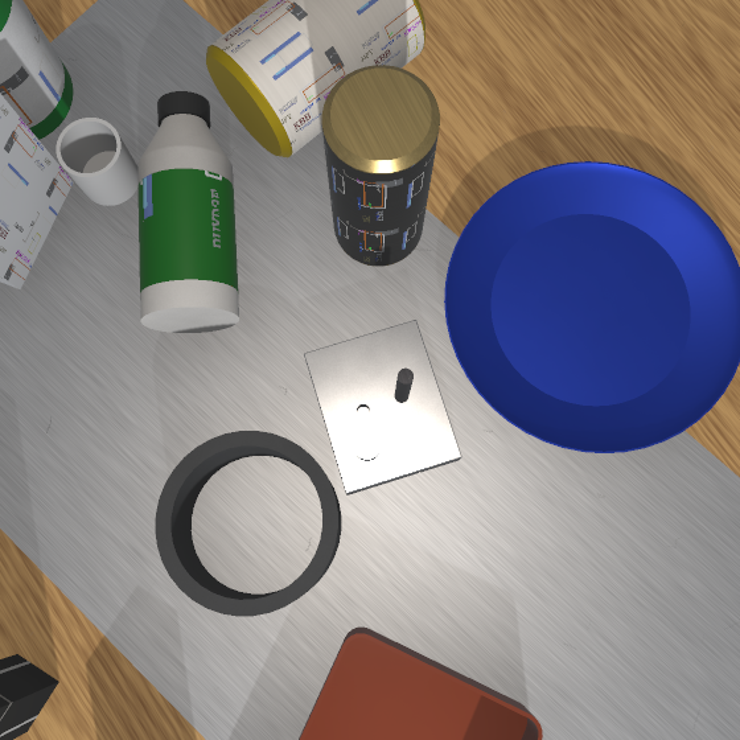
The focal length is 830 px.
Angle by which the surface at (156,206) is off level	26°
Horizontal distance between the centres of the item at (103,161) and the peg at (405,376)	22 cm
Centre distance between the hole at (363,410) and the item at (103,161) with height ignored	21 cm
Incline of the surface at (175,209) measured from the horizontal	2°
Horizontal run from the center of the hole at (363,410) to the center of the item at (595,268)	15 cm
